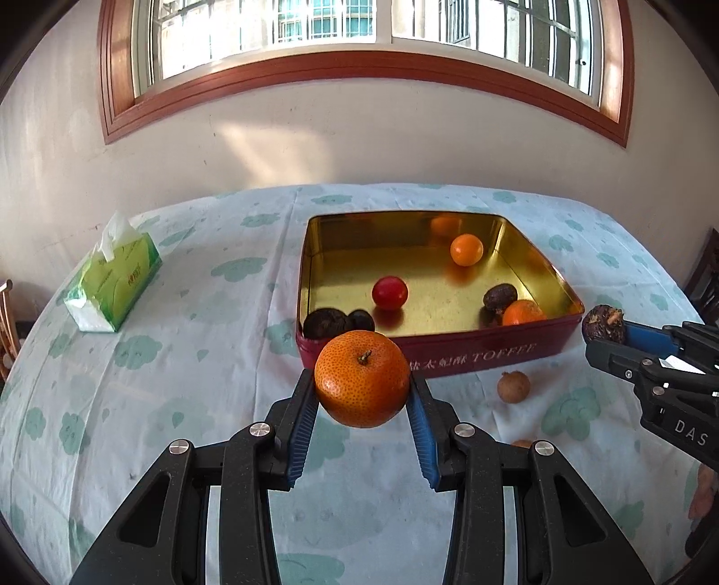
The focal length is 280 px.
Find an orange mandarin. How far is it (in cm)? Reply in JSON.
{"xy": [362, 379], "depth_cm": 9.8}
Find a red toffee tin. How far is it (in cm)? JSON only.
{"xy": [477, 356], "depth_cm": 18.4}
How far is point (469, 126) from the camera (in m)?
0.507
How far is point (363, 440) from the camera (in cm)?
16.4
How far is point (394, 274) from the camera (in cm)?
28.7
